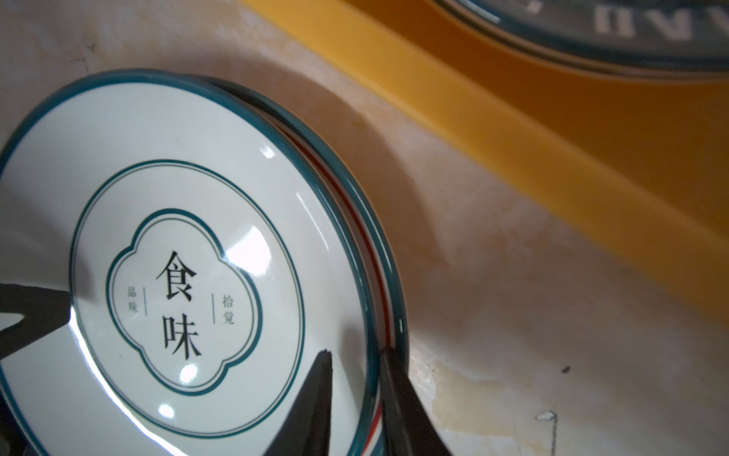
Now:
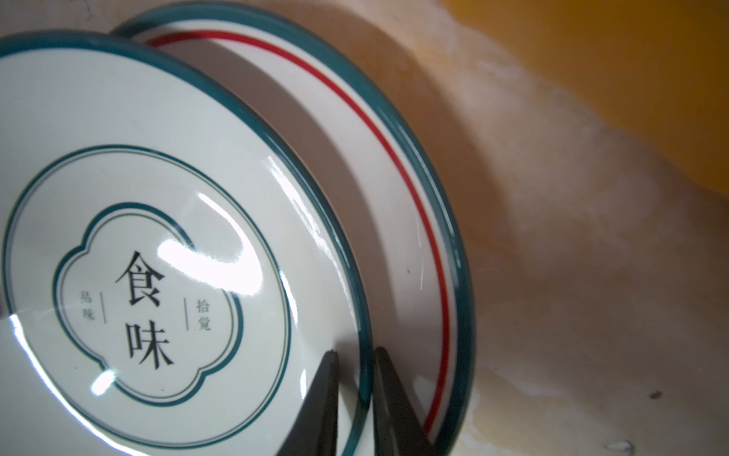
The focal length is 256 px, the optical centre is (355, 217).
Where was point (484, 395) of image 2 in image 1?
[440, 385]
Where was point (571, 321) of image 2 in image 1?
[499, 315]
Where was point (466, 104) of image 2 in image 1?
[406, 148]
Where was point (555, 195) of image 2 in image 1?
[476, 216]
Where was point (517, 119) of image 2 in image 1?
[443, 158]
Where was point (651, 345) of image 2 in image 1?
[557, 329]
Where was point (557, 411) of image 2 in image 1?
[496, 392]
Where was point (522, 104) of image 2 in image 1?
[446, 147]
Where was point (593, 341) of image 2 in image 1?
[517, 330]
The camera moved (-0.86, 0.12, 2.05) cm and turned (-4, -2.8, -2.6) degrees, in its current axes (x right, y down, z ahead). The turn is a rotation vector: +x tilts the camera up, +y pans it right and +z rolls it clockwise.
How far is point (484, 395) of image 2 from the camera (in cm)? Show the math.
Match in image 1: (440, 385)
Lens distortion: small, but non-square pixels can throw off triangulation
Depth ~ 9.7 cm
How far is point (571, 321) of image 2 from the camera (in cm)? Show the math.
Match in image 1: (499, 315)
Lens distortion: small
Corrected for the turn = (499, 315) rotated by (4, 2.8, 2.6) degrees = (508, 304)
Shift in x = 508 - 571 = -63 px
Pixels from centre = 508 - 355 = 153 px
Depth = (focal length * move right - pixels from centre * move ahead) / shift = (256 * (-0.86) - 153 * 2.05) / (-63) = (-220.16 - 313.65) / (-63) = -533.81 / (-63) = 8.5 cm
